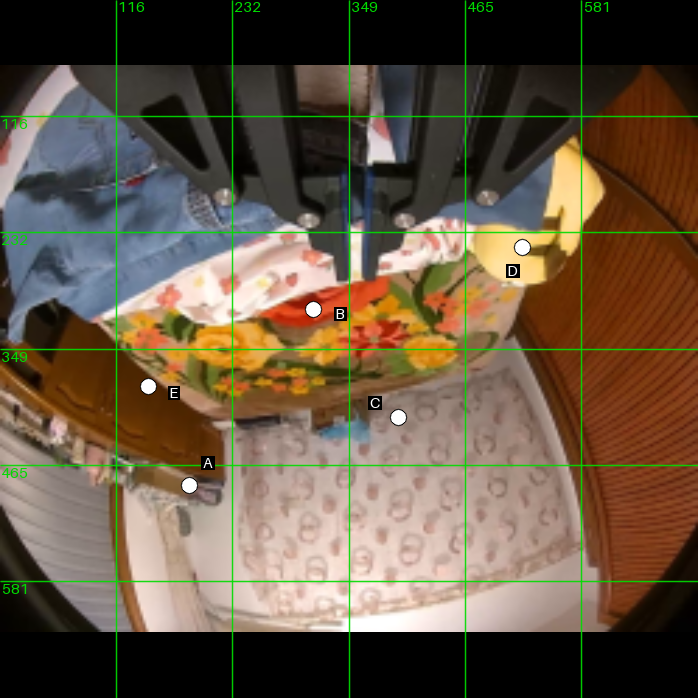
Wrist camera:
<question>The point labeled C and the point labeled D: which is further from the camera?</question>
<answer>the point labeled C</answer>
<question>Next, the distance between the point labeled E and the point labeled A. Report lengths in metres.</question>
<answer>approx. 0.71 m</answer>
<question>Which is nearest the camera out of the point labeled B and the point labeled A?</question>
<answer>the point labeled B</answer>
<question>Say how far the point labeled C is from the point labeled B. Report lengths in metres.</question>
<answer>approx. 1.29 m</answer>
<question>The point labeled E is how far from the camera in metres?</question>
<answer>approx. 1.27 m</answer>
